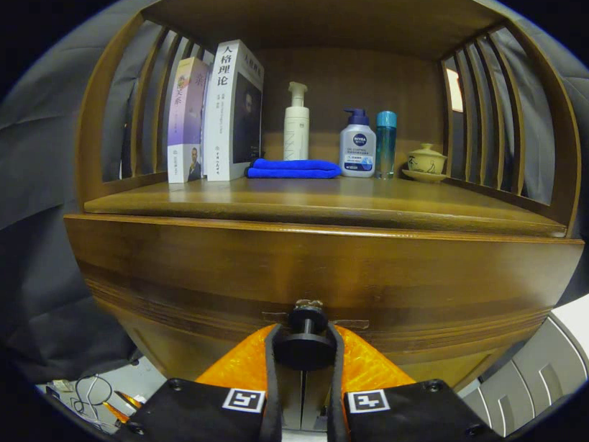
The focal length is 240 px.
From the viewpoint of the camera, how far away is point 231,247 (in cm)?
15.0

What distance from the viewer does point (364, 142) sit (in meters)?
0.36

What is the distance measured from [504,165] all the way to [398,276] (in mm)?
290

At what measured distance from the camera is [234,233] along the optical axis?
14.8cm

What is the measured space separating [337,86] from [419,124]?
0.657 ft

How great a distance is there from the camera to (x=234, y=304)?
0.16 m

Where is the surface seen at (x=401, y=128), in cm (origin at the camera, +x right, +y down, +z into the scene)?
(22.5, -23.4, 43.5)

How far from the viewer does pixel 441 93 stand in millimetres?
381

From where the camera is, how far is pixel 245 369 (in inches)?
3.33

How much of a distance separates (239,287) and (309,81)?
496 mm

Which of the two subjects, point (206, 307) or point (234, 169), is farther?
point (234, 169)

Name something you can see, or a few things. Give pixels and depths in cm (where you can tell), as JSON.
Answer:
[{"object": "folded blue cloth", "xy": [293, 168], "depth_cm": 33.7}, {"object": "teal bottle", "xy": [385, 142], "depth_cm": 36.5}, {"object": "small lidded cup", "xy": [426, 162], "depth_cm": 36.9}, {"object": "dark round knob", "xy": [306, 342], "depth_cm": 11.1}, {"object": "wooden countertop", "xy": [334, 201]}, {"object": "white pump bottle", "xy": [296, 122], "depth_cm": 37.3}]

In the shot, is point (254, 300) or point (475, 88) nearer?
point (254, 300)

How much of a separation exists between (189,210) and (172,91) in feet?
0.86

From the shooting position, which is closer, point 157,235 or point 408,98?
point 157,235

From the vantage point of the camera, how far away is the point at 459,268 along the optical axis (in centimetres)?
13.0

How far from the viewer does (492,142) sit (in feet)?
0.82

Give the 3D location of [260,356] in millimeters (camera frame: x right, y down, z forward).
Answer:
(-18, 77, 98)
